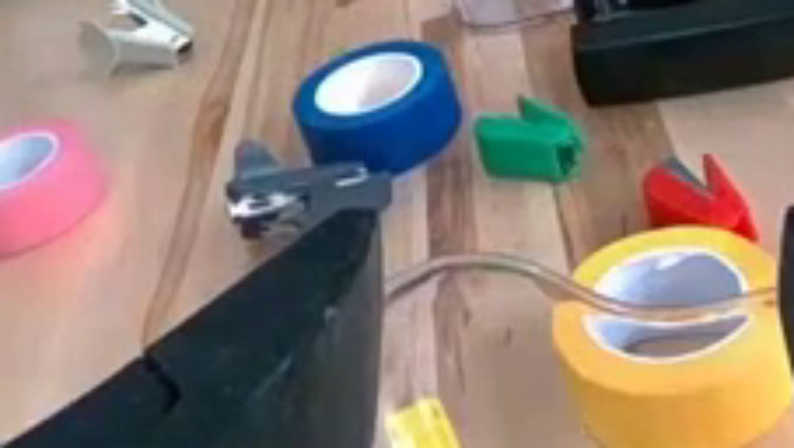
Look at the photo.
**Would a gripper starting at the left edge of the image have less or more risk of hitting the pink tape roll at pixel (22, 190) than one at the right edge?**
more

**In standard pixel coordinates, does the blue roll at pixel (379, 103) have a smaller x-coordinate than the pink tape roll at pixel (22, 190)?**
no

**If you crop this photo from the bottom edge upward, is the blue roll at pixel (379, 103) the last of the two to be cut away, compared with the pink tape roll at pixel (22, 190)?**
yes

